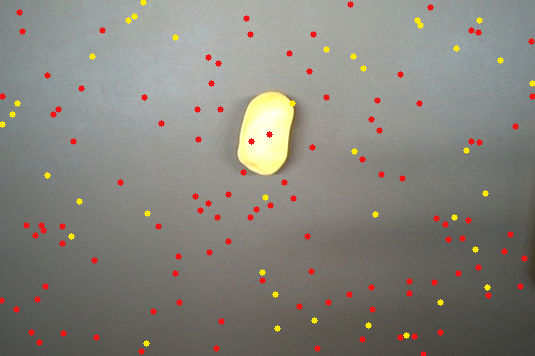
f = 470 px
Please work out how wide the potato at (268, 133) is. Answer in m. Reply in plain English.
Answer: Approximately 0.058 m.
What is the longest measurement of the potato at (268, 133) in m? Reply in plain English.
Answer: close to 0.095 m
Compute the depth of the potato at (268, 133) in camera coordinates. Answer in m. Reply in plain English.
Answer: Looks like 0.523 m.
